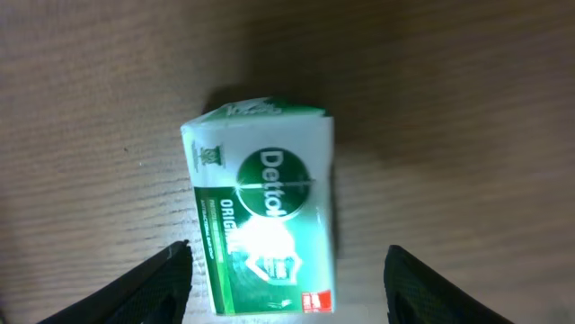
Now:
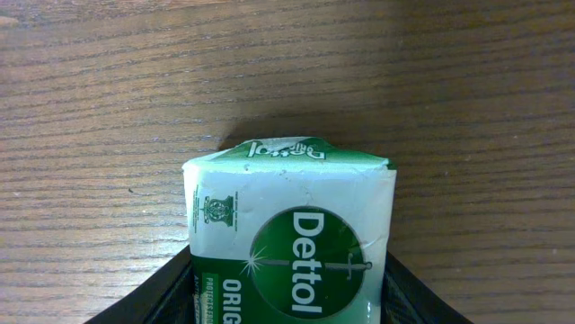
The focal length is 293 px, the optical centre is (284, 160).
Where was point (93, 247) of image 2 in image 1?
[107, 196]
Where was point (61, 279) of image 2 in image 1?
[89, 223]
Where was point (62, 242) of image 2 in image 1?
[82, 196]
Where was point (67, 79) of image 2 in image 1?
[52, 67]
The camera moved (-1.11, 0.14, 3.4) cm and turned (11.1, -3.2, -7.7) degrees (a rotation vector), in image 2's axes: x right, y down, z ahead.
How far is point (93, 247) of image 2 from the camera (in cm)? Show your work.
In image 1: (107, 196)
Lens distortion: small
With the camera's turn undone = (107, 196) rotated by (-11.1, 3.2, 7.7) degrees = (116, 230)
Disparity in x = 116 - 93 = 23 px
Pixels from centre = 116 - 284 = -168 px
Depth = (focal length × move right - pixels from centre × move ahead) / disparity = (293 × (-1.11) - (-168) × 3.4) / 23 = (-325.23 - (-571.2)) / 23 = 245.97 / 23 = 10.7 cm
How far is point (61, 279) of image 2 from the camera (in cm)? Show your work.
In image 1: (89, 223)
Lens distortion: small
With the camera's turn undone = (89, 223) rotated by (-11.1, 3.2, 7.7) degrees = (92, 255)
Disparity in x = 92 - 61 = 31 px
Pixels from centre = 92 - 284 = -192 px
Depth = (focal length × move right - pixels from centre × move ahead) / disparity = (293 × (-1.11) - (-192) × 3.4) / 31 = (-325.23 - (-652.8)) / 31 = 327.57 / 31 = 10.6 cm
